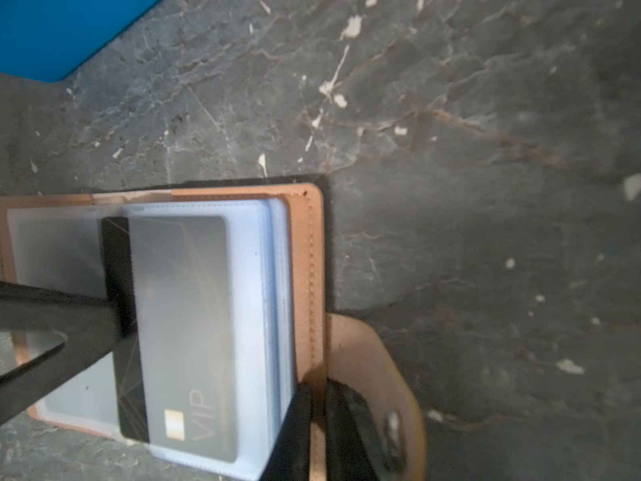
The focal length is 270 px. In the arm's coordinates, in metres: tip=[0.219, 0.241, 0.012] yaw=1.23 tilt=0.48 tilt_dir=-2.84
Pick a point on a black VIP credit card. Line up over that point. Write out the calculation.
Black VIP credit card: pixel (117, 271)
Spot straight below the gripper: (316, 395)
Gap right in the picture ~ -0.079 m
Gap up in the picture ~ 0.039 m
Picture right, in the arm's axes = (cos(yaw), sin(yaw)) = (cos(1.23), sin(1.23)) = (0.334, 0.942)
Picture up, in the arm's axes = (-sin(yaw), cos(yaw)) = (-0.942, 0.334)
Move = gap right * picture right + gap up * picture up = -0.079 * (0.334, 0.942) + 0.039 * (-0.942, 0.334) = (-0.063, -0.061) m
Goal = tip + move = (0.219, 0.241) + (-0.063, -0.061) = (0.156, 0.180) m
Distance to move = sqrt((-0.063)**2 + (-0.061)**2) = 0.088 m
Lined up to begin with (within 0.02 m)? 0.088 >= 0.02, so no
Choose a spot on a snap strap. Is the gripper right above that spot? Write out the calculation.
Snap strap: pixel (371, 358)
Spot straight below the gripper: (316, 395)
Gap right in the picture ~ 0.018 m
Gap up in the picture ~ 0.015 m
Picture right, in the arm's axes = (cos(yaw), sin(yaw)) = (cos(1.23), sin(1.23)) = (0.334, 0.942)
Picture up, in the arm's axes = (-sin(yaw), cos(yaw)) = (-0.942, 0.334)
Move = gap right * picture right + gap up * picture up = 0.018 * (0.334, 0.942) + 0.015 * (-0.942, 0.334) = (-0.008, 0.022) m
Goal = tip + move = (0.219, 0.241) + (-0.008, 0.022) = (0.211, 0.263) m
Distance to move = sqrt((-0.008)**2 + 0.022**2) = 0.023 m
Lined up (within 0.02 m)? 0.023 >= 0.02, so no
